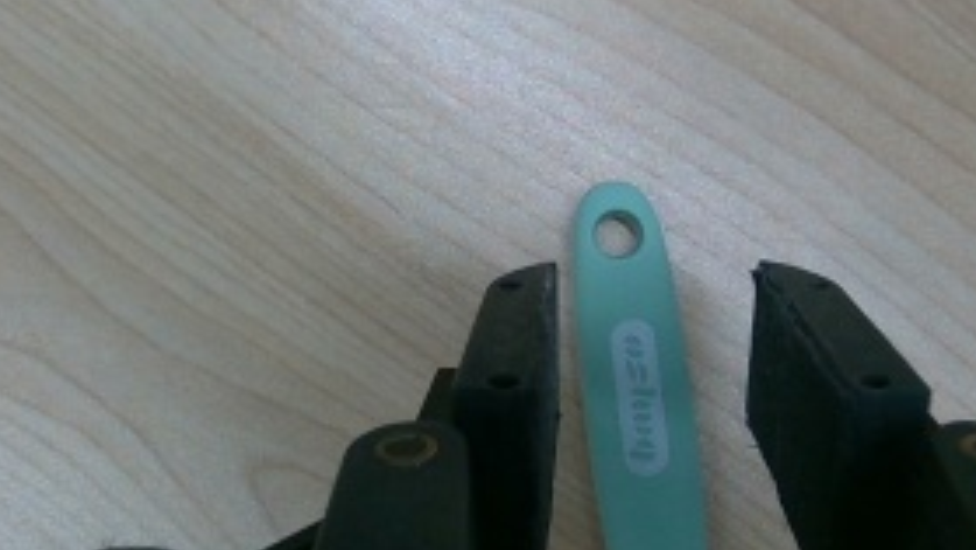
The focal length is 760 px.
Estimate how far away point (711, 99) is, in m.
0.129
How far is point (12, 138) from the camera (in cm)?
12.2
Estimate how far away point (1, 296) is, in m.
0.121
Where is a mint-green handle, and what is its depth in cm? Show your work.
Pixel: (634, 355)
Edge pixels: (588, 447), (693, 435)
Apparent span = sqrt((693 - 588)**2 + (447 - 435)**2) = 106 px
Physical span ~ 1.7 cm
Depth = focal length * physical span / apparent span = 760 * 1.7 / 106 = 12.2 cm
